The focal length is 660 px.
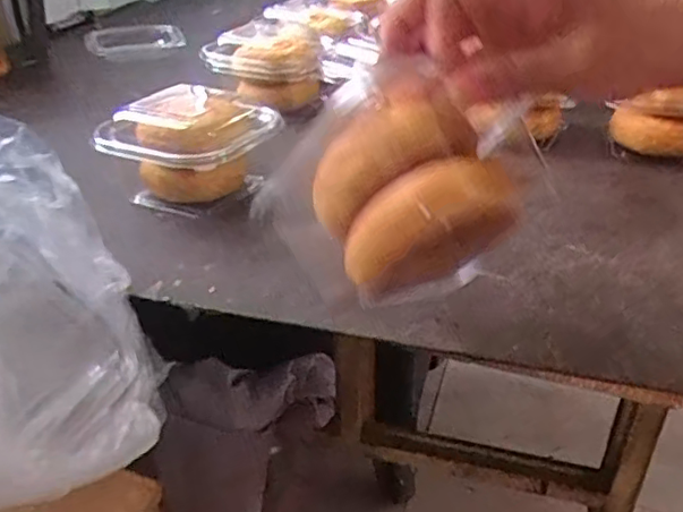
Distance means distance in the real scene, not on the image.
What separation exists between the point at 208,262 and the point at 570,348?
0.888 feet

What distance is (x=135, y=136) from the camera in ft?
1.882

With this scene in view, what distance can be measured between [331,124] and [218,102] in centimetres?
30.7

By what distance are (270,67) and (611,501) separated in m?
0.611

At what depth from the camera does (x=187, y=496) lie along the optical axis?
77.2 centimetres

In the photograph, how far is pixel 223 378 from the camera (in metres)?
0.777

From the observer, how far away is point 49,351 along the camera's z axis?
0.457 m

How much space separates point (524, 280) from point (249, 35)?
19.67 inches

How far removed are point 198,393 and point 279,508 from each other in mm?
194

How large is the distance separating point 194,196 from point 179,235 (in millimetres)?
65

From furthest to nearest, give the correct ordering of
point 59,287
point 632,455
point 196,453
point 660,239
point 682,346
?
point 196,453, point 632,455, point 660,239, point 59,287, point 682,346

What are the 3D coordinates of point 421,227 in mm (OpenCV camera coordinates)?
(40, -14, 331)

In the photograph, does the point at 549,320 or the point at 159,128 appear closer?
the point at 549,320

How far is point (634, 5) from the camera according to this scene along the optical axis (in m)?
0.295

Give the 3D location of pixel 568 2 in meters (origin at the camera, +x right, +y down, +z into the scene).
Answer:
(0.098, -0.110, 0.288)

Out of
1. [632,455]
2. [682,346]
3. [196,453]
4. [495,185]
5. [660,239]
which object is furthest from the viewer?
[196,453]

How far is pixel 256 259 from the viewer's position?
1.689ft

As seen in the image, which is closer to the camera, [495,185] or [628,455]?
[495,185]

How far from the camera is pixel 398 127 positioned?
0.327m

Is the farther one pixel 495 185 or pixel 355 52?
pixel 355 52

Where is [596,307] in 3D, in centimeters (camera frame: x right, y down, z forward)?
(17.6, 3.6, 45.9)

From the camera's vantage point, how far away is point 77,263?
17.94 inches

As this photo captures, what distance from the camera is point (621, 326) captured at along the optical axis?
0.439m
